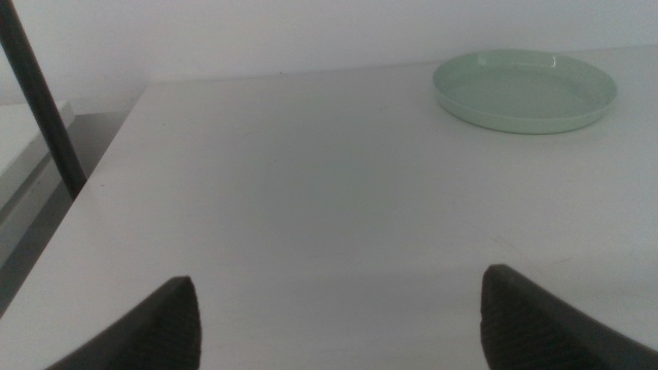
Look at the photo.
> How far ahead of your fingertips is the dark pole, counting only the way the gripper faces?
The dark pole is 0.264m ahead.
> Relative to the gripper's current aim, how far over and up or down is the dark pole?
Shift it 0.237m left and 0.040m up.
